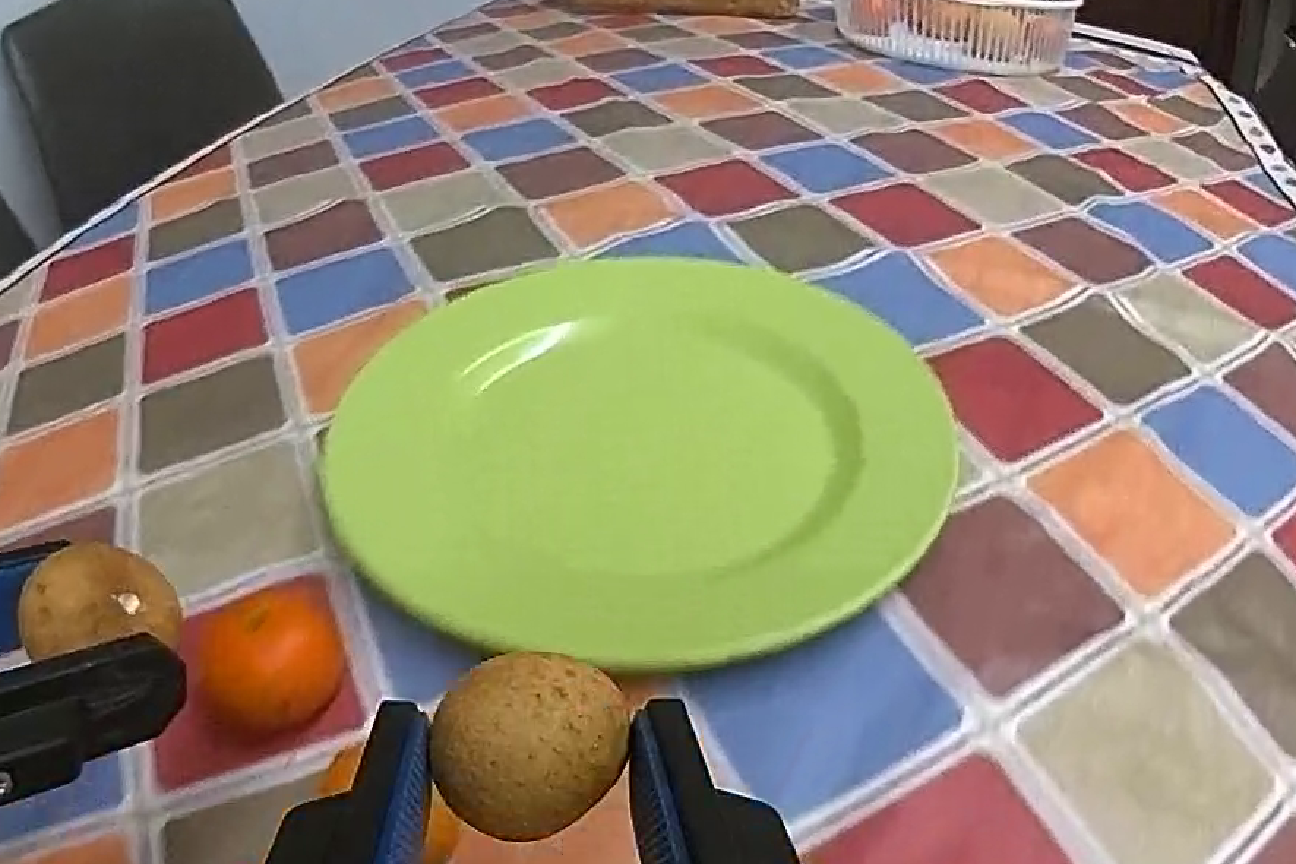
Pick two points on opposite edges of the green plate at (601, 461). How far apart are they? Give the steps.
True size ≈ 21.2 cm
Edges: (322, 464), (955, 464)
Size in the image = 955 − 322 = 633 px
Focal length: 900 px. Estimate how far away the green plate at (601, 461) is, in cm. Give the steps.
Depth = focal length × true size ÷ size in the image = 900 × 21.2 ÷ 633 = 30.1 cm
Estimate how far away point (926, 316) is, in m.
0.373
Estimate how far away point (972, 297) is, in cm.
38.3
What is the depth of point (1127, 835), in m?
0.186
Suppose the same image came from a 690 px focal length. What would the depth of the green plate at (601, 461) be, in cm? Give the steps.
Depth = focal length × true size ÷ size in the image = 690 × 21.2 ÷ 633 = 23.1 cm
